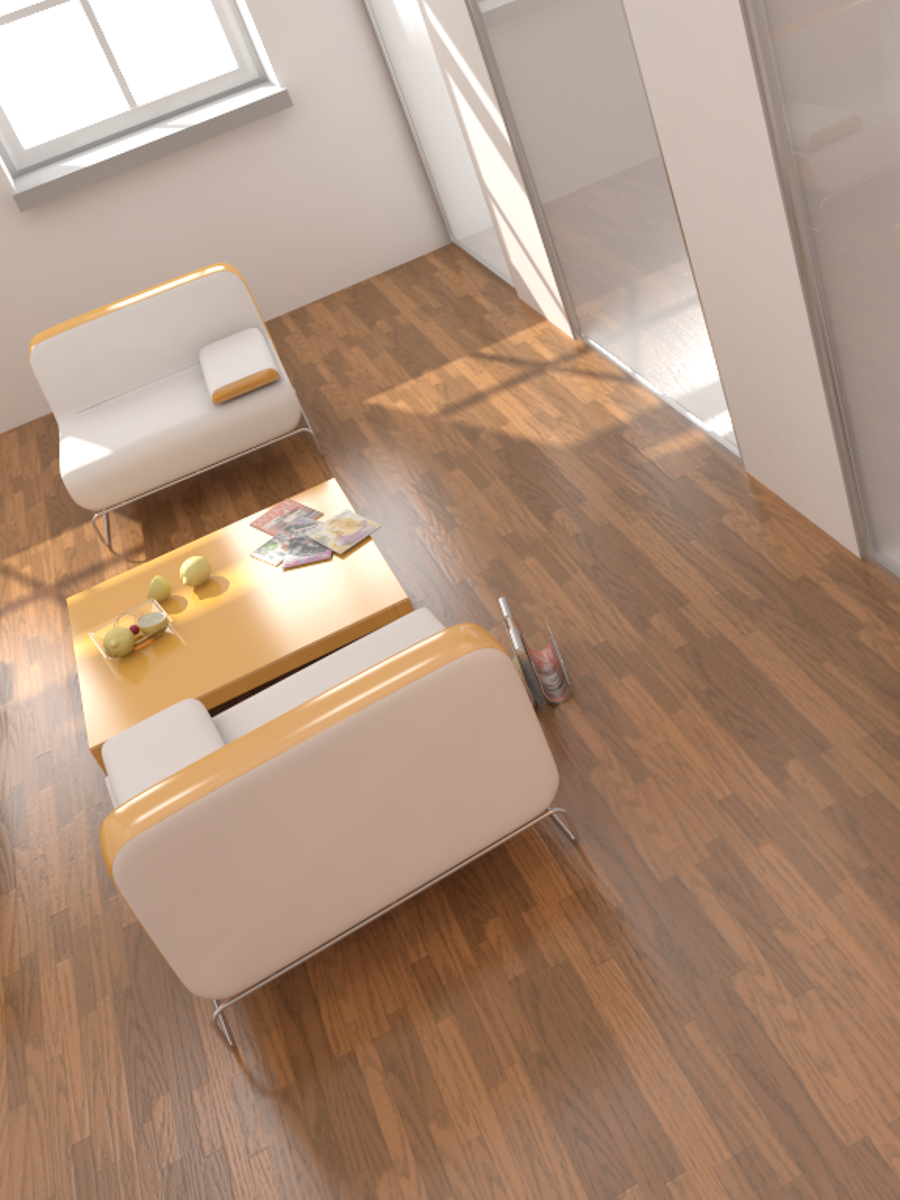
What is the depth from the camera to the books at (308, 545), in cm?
457.5
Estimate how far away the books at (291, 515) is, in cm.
478.5
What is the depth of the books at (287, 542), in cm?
464.4
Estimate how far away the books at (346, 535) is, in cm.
457.8
